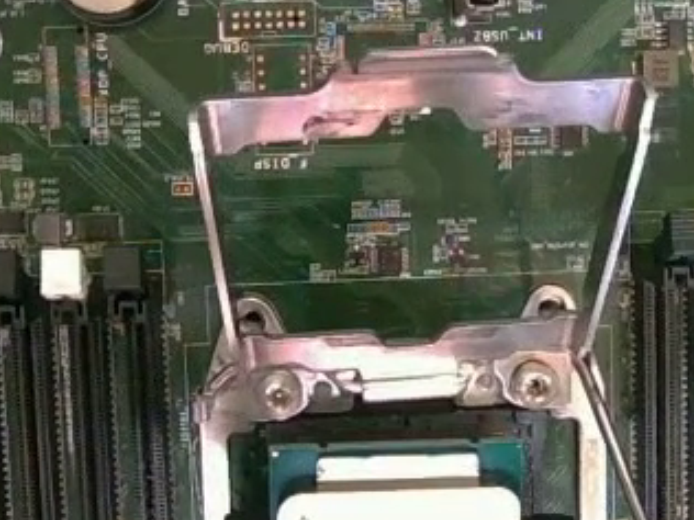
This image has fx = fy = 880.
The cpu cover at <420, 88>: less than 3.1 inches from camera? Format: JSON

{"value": false}

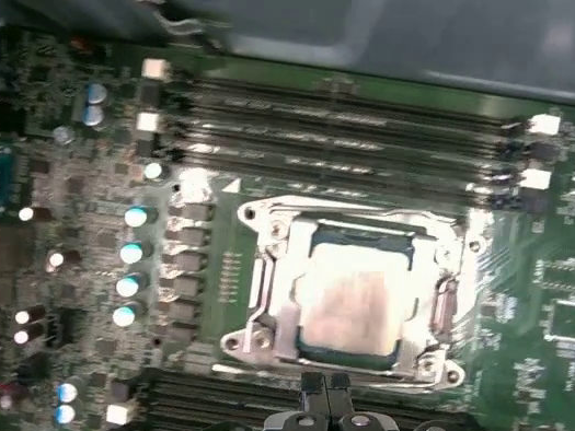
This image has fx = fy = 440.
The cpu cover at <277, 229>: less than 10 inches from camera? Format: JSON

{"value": true}

